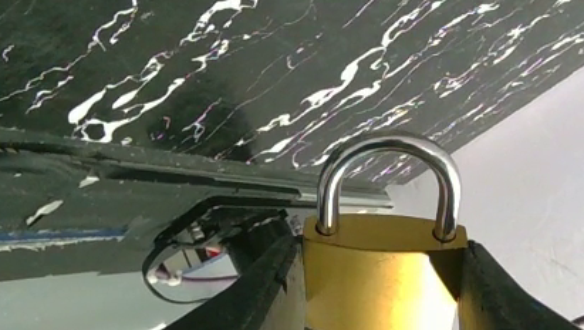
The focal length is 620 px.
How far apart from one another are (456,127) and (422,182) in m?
0.143

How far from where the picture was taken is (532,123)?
2.373 ft

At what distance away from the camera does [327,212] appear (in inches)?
5.52

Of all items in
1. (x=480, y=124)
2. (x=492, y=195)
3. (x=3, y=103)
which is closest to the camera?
(x=3, y=103)

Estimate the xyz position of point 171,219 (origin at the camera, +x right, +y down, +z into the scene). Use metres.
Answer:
(-0.091, 0.043, 0.494)

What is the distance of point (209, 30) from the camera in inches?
11.55

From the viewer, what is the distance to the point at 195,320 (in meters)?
0.096

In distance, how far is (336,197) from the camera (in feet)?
0.458

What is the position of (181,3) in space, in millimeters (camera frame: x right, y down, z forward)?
(-45, -67, 268)

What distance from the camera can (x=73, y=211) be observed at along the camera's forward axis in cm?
40.4

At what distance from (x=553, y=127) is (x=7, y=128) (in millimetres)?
609

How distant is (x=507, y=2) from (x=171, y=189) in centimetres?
26.9

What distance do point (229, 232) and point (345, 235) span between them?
1.383 ft

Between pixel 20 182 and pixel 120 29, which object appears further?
pixel 20 182

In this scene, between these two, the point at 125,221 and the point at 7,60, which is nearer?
the point at 7,60

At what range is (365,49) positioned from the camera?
1.254 feet

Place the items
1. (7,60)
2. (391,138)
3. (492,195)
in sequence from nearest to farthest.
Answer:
1. (391,138)
2. (7,60)
3. (492,195)

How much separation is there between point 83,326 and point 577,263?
0.546 metres

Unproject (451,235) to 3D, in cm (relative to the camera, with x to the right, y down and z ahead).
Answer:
(3.7, 1.6, 13.8)

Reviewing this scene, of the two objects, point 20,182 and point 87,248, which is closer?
point 20,182

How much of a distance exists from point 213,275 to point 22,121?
406mm

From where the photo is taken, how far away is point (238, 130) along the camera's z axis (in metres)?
0.403

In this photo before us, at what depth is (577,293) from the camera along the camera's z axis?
2.255ft
